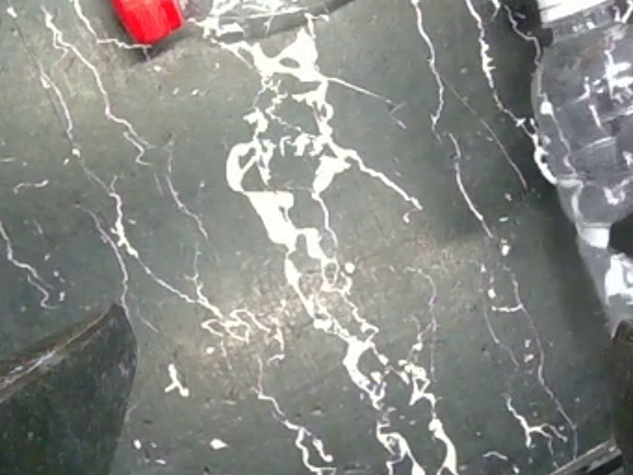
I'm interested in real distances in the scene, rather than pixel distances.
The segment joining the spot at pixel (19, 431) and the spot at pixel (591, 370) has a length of 349 millimeters.
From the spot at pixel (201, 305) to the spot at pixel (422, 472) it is 136 millimeters.
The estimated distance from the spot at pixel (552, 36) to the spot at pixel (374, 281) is 145 millimeters.
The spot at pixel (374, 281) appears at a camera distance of 371 millimeters.
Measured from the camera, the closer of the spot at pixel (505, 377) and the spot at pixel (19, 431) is the spot at pixel (19, 431).
